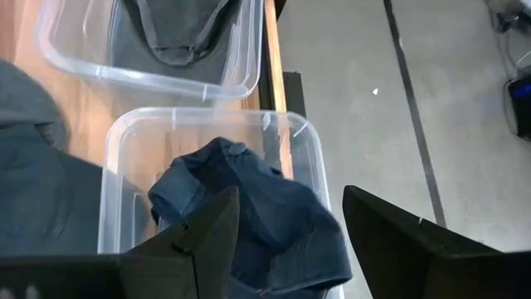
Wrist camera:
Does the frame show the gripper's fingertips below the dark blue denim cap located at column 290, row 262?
no
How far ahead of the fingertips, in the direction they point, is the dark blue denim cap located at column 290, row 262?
0.069 meters
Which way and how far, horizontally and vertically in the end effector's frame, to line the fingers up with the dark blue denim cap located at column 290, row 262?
right: 0.006 meters, down: 0.099 meters
